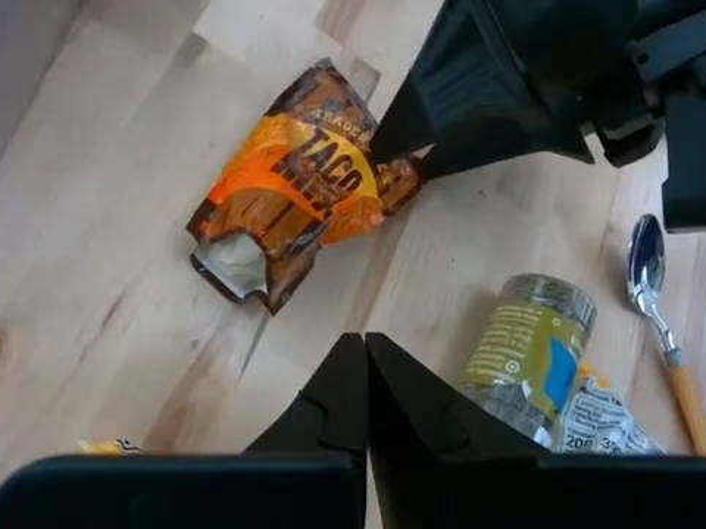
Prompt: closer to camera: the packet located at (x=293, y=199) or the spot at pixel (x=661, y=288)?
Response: The packet located at (x=293, y=199)

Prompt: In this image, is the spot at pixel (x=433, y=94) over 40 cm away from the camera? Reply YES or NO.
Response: NO

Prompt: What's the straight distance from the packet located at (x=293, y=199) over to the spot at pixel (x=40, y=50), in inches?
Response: About 4.5 in

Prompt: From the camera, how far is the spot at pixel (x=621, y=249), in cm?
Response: About 31.6 cm

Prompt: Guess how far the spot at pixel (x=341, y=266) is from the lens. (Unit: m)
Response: About 0.219 m

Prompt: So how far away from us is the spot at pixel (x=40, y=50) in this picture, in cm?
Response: About 17.5 cm

